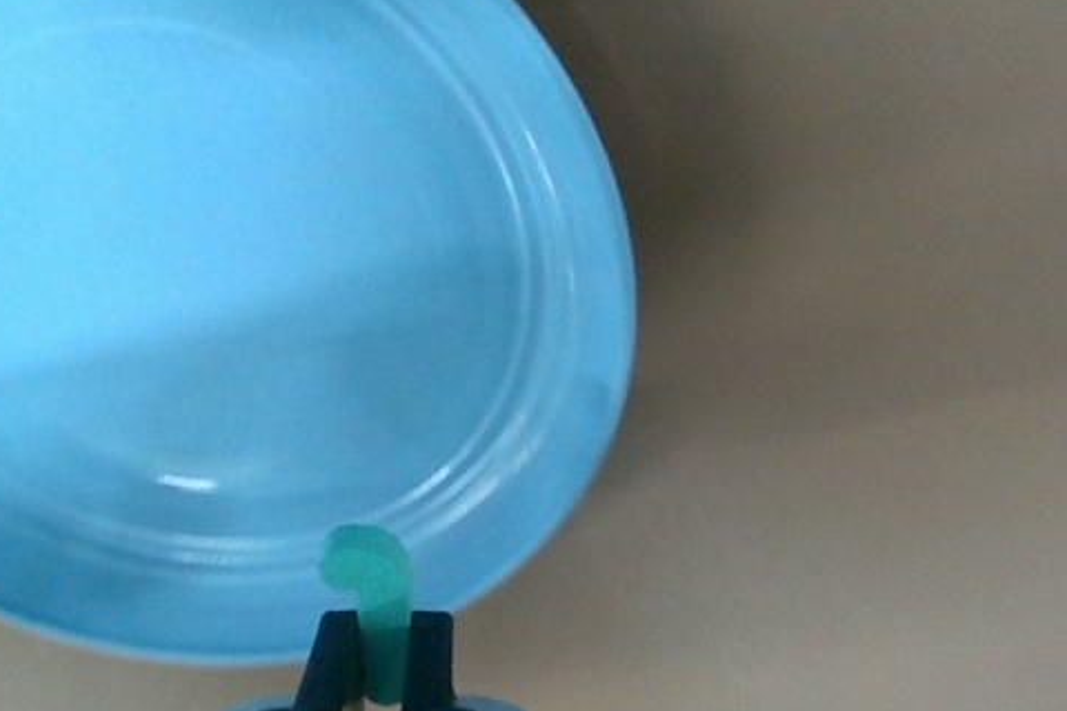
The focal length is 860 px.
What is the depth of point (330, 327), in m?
0.19
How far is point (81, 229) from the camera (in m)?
0.18
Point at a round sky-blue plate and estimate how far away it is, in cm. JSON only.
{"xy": [165, 238], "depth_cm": 18.2}
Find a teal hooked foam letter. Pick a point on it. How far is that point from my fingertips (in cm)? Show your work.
Where the fingertips would meet: pixel (384, 661), depth ≈ 16.4 cm
Teal hooked foam letter: pixel (374, 574), depth ≈ 15.2 cm
Ahead = object depth − fingertip depth = 15.2 − 16.4 = -1.2 cm
Right of the fingertips ≈ -0.1 cm
Down from the fingertips ≈ -2.0 cm
Straight-line distance = √(ahead² + right² + down²) = √((-1.2)² + (-0.1)² + (-2.0)²) = 2.3 cm
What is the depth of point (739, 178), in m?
0.17
